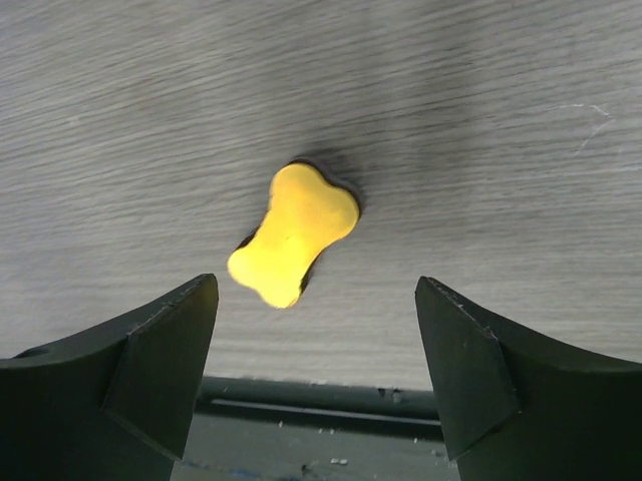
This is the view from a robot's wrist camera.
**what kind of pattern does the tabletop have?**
It has a grey wood-grain pattern with fine streaks.

**For this image, determine the depth of pixel (208,152). A rough figure will do.**
That's 19 cm.

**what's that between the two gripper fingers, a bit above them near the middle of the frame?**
It's a small yellow bone-shaped piece lying on the surface.

**I'd like the distance from the camera to pixel (554,201). A rough figure will do.**
It's about 15 cm away.

**I want to know how far the yellow bone-shaped eraser located at (294,233) is from the camera. A rough figure will do.**
Somewhere near 17 cm.

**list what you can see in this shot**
A yellow bone-shaped object, a grey wood-grain surface with a dark strip along its lower edge, and two black gripper fingers.

